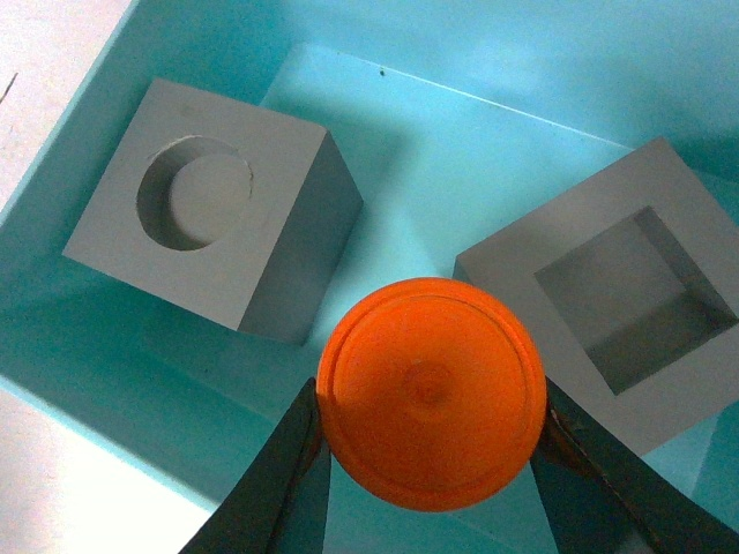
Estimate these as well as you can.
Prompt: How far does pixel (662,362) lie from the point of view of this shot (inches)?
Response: Somewhere near 6.4 in.

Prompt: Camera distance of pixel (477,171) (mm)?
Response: It's roughly 264 mm from the lens.

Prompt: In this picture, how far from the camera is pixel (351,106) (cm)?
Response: The camera is 28.5 cm from pixel (351,106).

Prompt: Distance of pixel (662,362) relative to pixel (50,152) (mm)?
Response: 246 mm or so.

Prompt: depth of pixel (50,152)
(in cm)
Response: I'd estimate 18.2 cm.

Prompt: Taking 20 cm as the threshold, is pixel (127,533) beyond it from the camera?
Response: Yes.

